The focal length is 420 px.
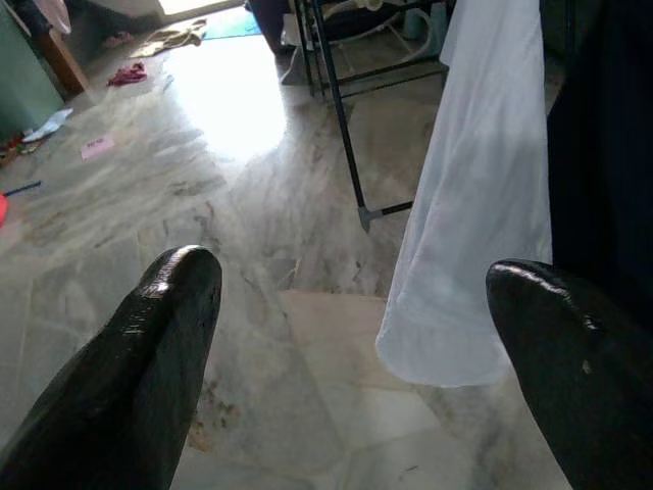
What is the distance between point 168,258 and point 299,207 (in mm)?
1135

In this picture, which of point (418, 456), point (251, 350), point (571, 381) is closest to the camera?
point (571, 381)

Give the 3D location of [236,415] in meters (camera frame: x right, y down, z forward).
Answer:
(-0.186, 0.340, 0.822)

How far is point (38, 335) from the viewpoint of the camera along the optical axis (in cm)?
103.7

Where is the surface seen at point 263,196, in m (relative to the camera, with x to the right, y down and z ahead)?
(-0.203, -0.147, 1.276)

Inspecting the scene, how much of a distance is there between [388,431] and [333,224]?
1.843ft

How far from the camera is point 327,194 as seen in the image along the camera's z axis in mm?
1233

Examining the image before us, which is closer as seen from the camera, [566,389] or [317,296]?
[566,389]

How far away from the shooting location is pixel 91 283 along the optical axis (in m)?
1.138

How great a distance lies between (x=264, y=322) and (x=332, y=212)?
378 millimetres

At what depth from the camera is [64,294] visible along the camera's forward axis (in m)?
1.123

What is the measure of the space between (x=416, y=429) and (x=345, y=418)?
0.134m

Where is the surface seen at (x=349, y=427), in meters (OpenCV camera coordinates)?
(0.037, 0.343, 0.778)

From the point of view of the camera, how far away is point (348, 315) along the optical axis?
0.935 metres

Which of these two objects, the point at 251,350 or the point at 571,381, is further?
the point at 251,350

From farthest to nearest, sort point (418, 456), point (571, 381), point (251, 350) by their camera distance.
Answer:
1. point (251, 350)
2. point (418, 456)
3. point (571, 381)

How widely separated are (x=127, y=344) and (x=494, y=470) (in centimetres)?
78.9

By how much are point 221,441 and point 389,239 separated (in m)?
0.599

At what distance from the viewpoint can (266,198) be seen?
1.266 meters

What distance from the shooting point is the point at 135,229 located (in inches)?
50.03

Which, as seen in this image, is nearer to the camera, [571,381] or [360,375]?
[571,381]

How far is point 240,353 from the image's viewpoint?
913 millimetres

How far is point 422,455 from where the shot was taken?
2.379 ft
